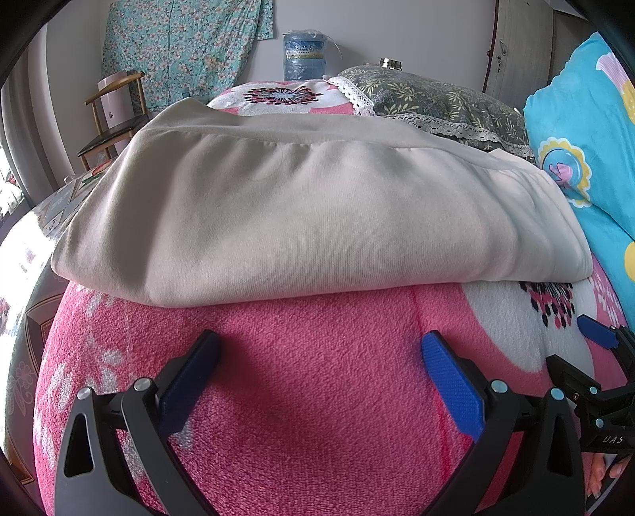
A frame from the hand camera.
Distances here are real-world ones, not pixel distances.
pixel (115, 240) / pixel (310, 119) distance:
17.7cm.
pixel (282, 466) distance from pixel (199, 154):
16.7cm.
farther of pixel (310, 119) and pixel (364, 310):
Pixel (310, 119).
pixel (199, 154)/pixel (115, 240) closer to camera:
Pixel (115, 240).
